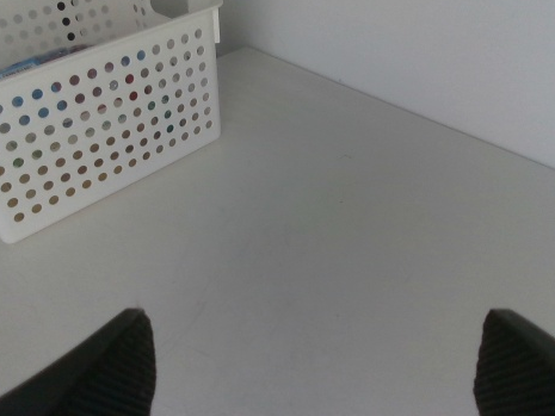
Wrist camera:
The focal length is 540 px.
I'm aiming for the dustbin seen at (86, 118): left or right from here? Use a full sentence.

In the photo, the dustbin seen at (86, 118) is found to the left of the gripper.

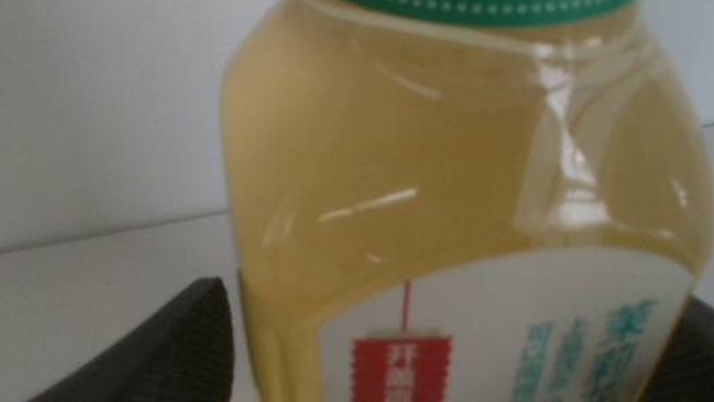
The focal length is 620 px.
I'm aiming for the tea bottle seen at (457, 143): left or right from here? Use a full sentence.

In the photo, the tea bottle seen at (457, 143) is found to the right of the gripper.

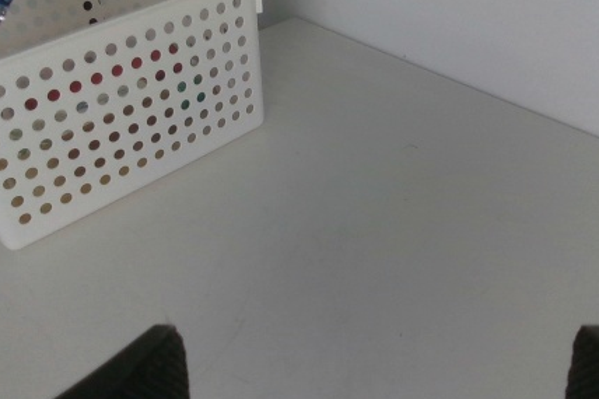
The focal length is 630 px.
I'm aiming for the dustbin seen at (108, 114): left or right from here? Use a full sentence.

In the photo, the dustbin seen at (108, 114) is found to the left of the gripper.

